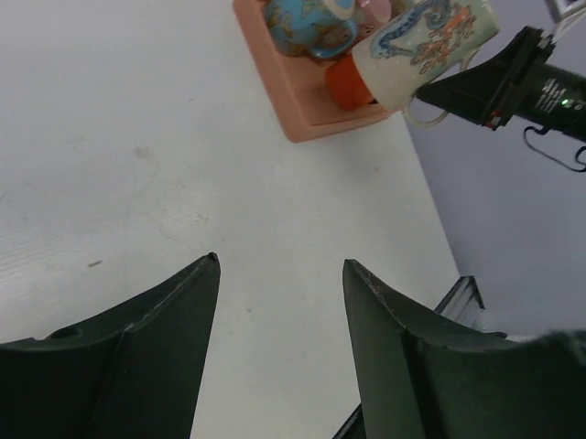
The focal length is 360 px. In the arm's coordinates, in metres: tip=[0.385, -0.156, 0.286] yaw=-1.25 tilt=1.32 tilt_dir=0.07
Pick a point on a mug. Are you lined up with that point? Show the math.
Mug: at (298, 23)
Spot straight below the gripper: (91, 307)
Offset right in the picture ~ 0.161 m
Offset up in the picture ~ 0.386 m
Picture right, in the arm's axes = (cos(yaw), sin(yaw)) = (cos(-1.25), sin(-1.25)) = (0.315, -0.949)
Picture up, in the arm's axes = (-sin(yaw), cos(yaw)) = (0.949, 0.315)
Move = offset right * picture right + offset up * picture up = 0.161 * (0.315, -0.949) + 0.386 * (0.949, 0.315) = (0.417, -0.031) m
Goal = tip + move = (0.385, -0.156) + (0.417, -0.031) = (0.802, -0.187) m
Distance to move = sqrt(0.417**2 + (-0.031)**2) = 0.418 m
Lined up (within 0.02 m)? 0.418 >= 0.02, so no
